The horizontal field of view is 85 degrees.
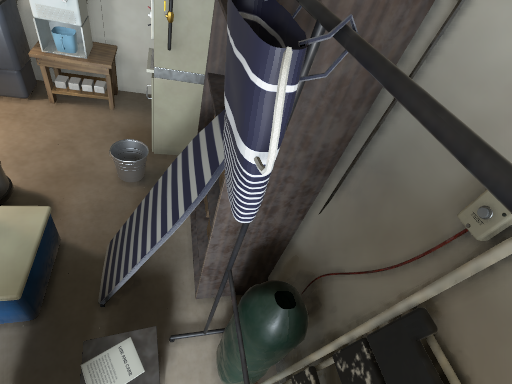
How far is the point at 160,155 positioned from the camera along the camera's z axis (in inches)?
103.03

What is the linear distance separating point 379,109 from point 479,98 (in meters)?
0.306

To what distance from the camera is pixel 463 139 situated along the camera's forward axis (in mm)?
247

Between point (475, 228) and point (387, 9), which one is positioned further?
point (387, 9)

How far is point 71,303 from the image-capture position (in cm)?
159.8

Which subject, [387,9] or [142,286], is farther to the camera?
[142,286]

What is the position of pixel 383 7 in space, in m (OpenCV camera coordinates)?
(0.322, -0.465, 0.707)

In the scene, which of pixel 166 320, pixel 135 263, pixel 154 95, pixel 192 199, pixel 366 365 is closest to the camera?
pixel 366 365

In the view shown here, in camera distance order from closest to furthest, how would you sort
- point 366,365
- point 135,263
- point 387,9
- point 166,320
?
1. point 387,9
2. point 366,365
3. point 135,263
4. point 166,320

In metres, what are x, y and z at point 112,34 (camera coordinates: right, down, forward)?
(-1.414, -1.552, 2.761)

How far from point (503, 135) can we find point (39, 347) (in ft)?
6.677

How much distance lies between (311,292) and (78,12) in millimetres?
2709

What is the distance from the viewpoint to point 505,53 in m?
0.574

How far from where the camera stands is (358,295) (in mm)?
978

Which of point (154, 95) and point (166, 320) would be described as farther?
point (154, 95)

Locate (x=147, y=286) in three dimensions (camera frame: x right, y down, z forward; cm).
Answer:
(-68.6, 59.7, 177.0)

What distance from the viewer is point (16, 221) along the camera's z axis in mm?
1515

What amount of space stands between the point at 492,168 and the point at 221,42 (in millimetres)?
1539

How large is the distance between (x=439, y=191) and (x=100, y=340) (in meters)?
1.403

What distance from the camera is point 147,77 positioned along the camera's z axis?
10.276 ft

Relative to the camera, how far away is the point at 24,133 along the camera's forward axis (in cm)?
237.8

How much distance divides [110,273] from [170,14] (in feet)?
5.220

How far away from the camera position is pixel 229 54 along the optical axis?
56.5 centimetres
